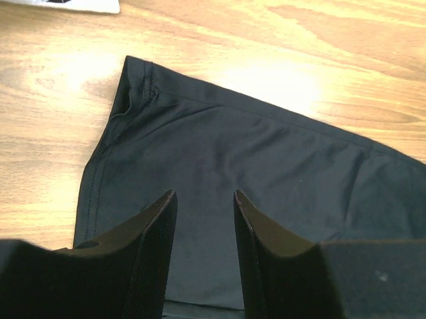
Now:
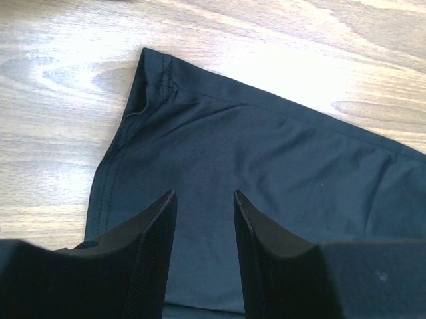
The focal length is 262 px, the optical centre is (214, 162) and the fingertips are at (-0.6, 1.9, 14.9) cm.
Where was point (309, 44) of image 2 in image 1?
[279, 50]
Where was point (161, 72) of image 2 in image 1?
[142, 77]
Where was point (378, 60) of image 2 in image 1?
[344, 63]
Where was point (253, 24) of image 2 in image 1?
[227, 33]
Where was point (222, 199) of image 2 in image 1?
[205, 195]
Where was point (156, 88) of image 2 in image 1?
[138, 92]
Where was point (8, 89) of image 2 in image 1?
[3, 95]
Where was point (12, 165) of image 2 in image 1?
[7, 164]
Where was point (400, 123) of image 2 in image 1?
[370, 121]
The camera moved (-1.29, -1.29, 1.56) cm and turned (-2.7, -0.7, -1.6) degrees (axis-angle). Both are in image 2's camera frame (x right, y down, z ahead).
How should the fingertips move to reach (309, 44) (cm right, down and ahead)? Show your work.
In image 1: (279, 50)
Lens distortion: small
Corrected for the turn = (279, 50) rotated by (2.7, 0.7, 1.6) degrees = (287, 37)
Disparity in x = 287 − 309 = -22 px
Pixels from centre = 287 − 214 = 73 px
Depth = (focal length × move right − pixels from centre × move ahead) / disparity = (262 × (-1.29) − 73 × 1.56) / (-22) = (-337.98 − 113.88) / (-22) = -451.86 / (-22) = 20.5 cm
Right of the camera ≈ 7.5 cm
Down from the camera ≈ -9.4 cm
Offset = (right, down, depth) − fingertips = (7.5, -9.4, 20.5) − (-0.6, 1.9, 14.9) = (8.1, -11.3, 5.6) cm
If I closed now, would that point be between the fingertips? no
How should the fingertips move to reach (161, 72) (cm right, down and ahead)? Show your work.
In image 1: (142, 77)
Lens distortion: small
Corrected for the turn = (142, 77) rotated by (2.7, 0.7, 1.6) degrees = (147, 61)
Disparity in x = 147 − 161 = -14 px
Pixels from centre = 147 − 214 = -67 px
Depth = (focal length × move right − pixels from centre × move ahead) / disparity = (262 × (-1.29) − (-67) × 1.56) / (-14) = (-337.98 − (-104.52)) / (-14) = -233.46 / (-14) = 16.7 cm
Right of the camera = (x − centre x) × depth / focal length = (161 − 214) × 16.7 / 262 = -3.4 cm
Down from the camera = (y − centre y) × depth / focal length = (72 − 162) × 16.7 / 262 = -5.7 cm
Offset = (right, down, depth) − fingertips = (-3.4, -5.7, 16.7) − (-0.6, 1.9, 14.9) = (-2.8, -7.6, 1.8) cm
If I closed now, would that point be between the fingertips? no
